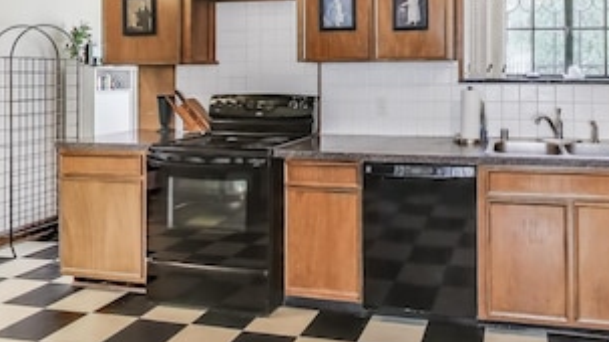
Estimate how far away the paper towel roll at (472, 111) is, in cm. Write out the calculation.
Edges: (474, 86), (471, 145)
Real size ≈ 35.0 cm
Size in pixels = √((474 - 471)² + (145 - 86)²) = 59 px
Focal length ≈ 580 px
Depth = focal length × real size / size in pixels = 580 × 35.0 / 59 = 344.1 cm
